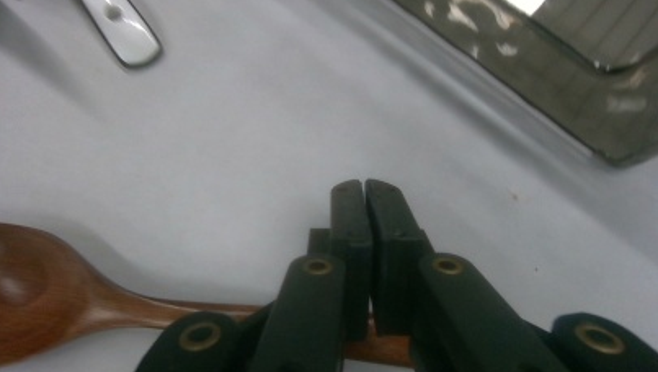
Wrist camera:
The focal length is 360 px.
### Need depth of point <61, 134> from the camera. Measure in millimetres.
134 mm

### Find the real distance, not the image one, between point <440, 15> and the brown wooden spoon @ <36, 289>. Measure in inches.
6.6 in

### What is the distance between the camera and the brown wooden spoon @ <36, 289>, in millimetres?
102 mm

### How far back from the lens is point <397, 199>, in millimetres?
90 mm

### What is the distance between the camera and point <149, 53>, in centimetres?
14.1 cm

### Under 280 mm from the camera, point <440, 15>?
Yes

